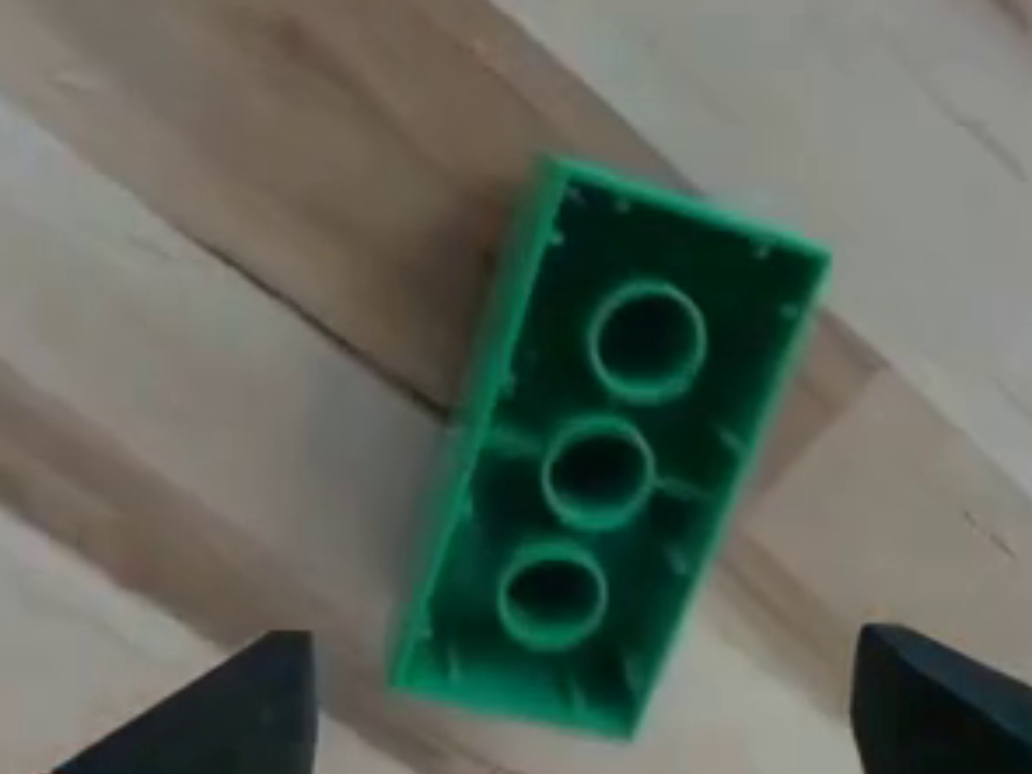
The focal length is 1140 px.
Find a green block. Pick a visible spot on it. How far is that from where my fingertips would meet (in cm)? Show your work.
Where the fingertips would meet: at (599, 673), depth ≈ 10.9 cm
Green block: at (652, 306), depth ≈ 12.3 cm
Ahead = object depth − fingertip depth = 12.3 − 10.9 = 1.4 cm
Right of the fingertips ≈ 0.7 cm
Down from the fingertips ≈ -3.7 cm
Distance = √(ahead² + right² + down²) = √(1.4² + 0.7² + (-3.7)²) = 4.0 cm
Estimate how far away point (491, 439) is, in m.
0.12
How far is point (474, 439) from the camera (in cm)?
12.3
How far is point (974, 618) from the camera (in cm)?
16.6
